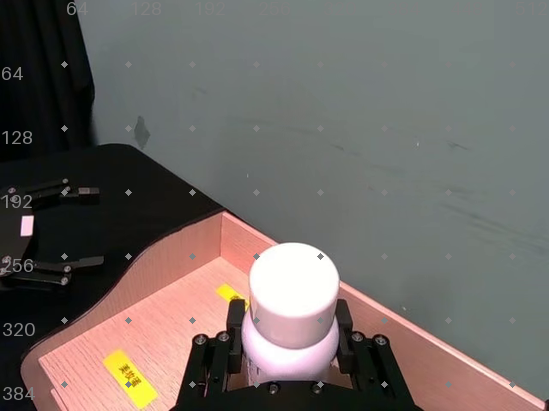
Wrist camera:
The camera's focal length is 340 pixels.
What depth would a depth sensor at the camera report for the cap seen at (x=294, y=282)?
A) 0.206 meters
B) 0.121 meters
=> B)
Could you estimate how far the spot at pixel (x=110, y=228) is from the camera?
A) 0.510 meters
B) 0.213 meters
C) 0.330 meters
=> A)
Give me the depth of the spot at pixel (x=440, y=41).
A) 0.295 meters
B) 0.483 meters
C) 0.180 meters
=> A)
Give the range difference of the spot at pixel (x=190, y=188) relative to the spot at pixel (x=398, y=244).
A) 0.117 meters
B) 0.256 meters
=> B)
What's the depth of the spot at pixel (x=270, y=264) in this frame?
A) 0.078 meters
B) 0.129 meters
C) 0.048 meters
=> B)
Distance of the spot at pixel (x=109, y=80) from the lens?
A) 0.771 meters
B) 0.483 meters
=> A)
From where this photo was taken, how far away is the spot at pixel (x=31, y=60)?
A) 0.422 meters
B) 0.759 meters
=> B)
